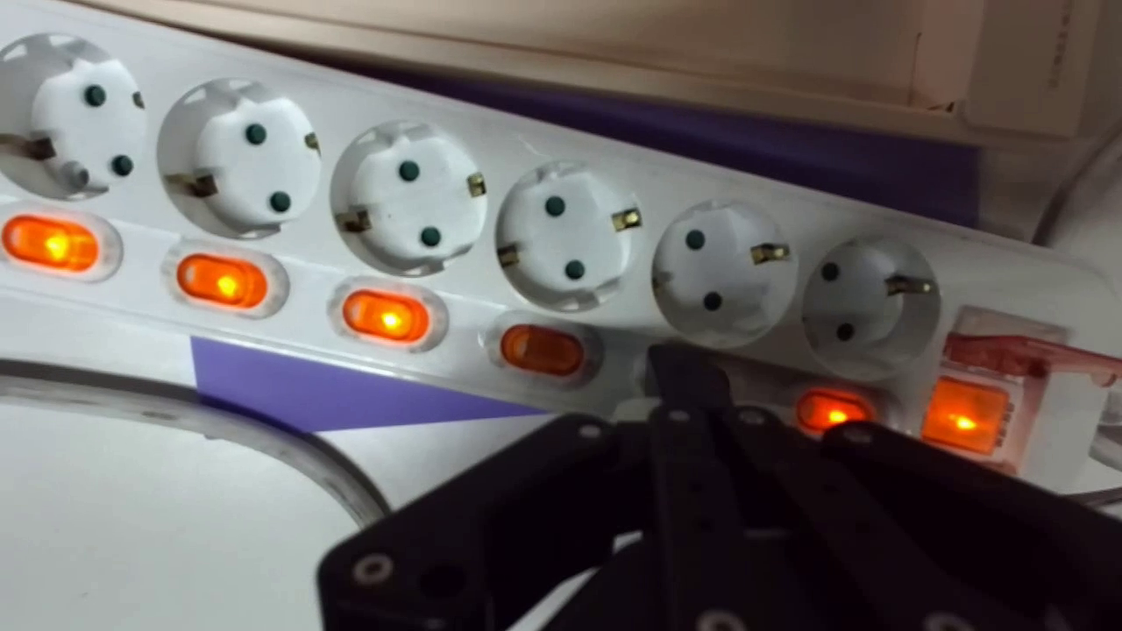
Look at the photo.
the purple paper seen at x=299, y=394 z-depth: 20.5 cm.
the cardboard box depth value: 18.1 cm.
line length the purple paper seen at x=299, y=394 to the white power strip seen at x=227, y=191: 6.6 cm.
